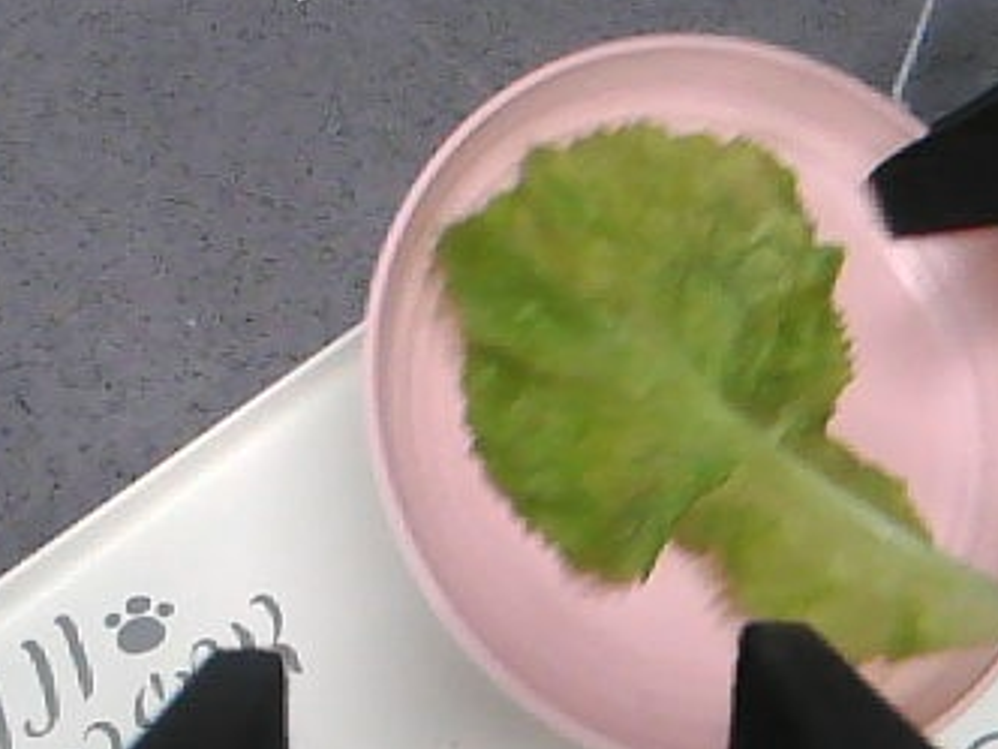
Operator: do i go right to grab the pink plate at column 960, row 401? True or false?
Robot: true
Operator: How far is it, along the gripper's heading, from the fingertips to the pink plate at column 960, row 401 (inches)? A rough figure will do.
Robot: 12in
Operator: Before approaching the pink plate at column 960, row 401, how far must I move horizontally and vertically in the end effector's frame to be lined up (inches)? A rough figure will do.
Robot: right: 6in; down: 4in
